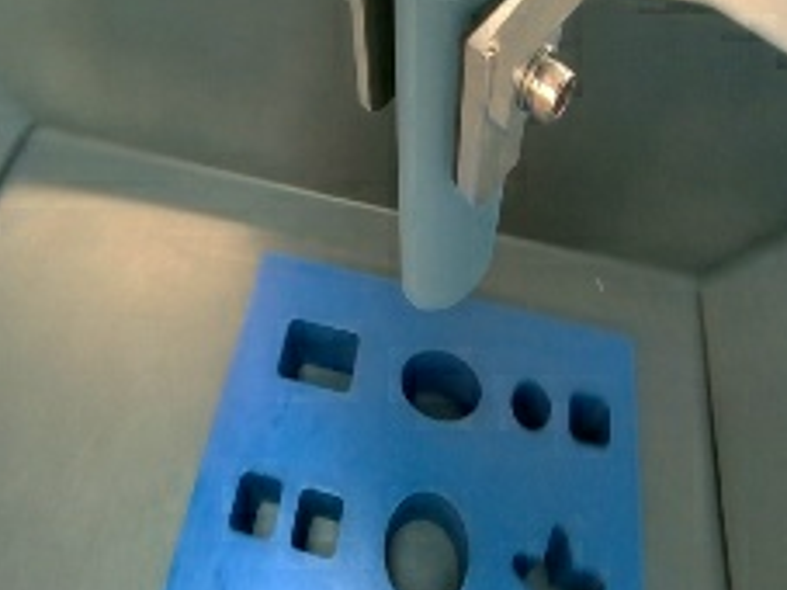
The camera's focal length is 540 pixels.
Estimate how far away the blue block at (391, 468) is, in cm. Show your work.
Actual size ~ 23.3 cm
Edge pixels: (202, 468), (636, 468)
Size in pixels = 636 - 202 = 434 px
Depth = focal length * actual size / size in pixels = 540 * 23.3 / 434 = 29.0 cm
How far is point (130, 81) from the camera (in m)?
0.400
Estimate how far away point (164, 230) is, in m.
0.407
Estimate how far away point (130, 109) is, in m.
0.415
